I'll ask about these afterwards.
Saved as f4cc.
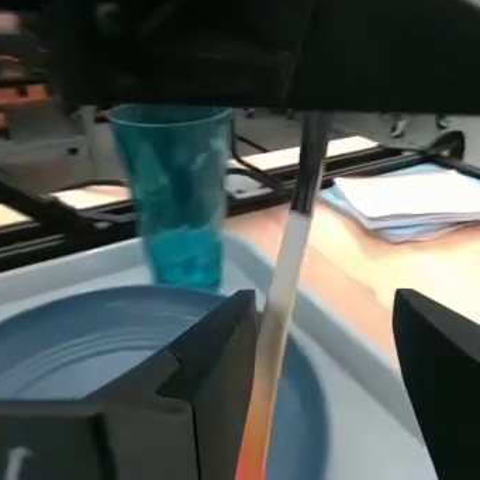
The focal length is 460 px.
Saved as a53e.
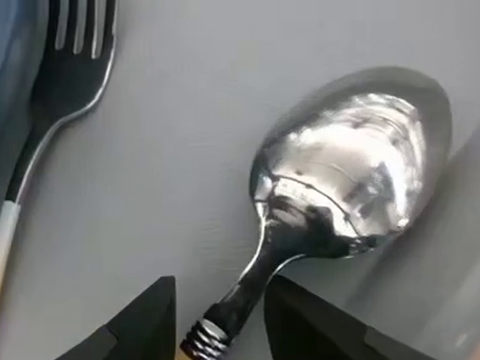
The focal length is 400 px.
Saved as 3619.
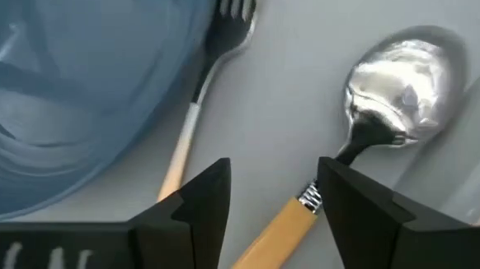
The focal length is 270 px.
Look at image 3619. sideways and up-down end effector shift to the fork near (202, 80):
Left 0.036 meters, up 0.025 meters
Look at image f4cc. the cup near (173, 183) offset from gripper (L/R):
Left 0.087 meters
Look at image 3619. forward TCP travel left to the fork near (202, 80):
0.055 meters
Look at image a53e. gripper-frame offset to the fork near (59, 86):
Left 0.046 meters, up 0.052 meters, forward 0.027 meters
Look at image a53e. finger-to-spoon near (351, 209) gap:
0.041 meters
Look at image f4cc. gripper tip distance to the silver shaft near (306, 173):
0.032 meters
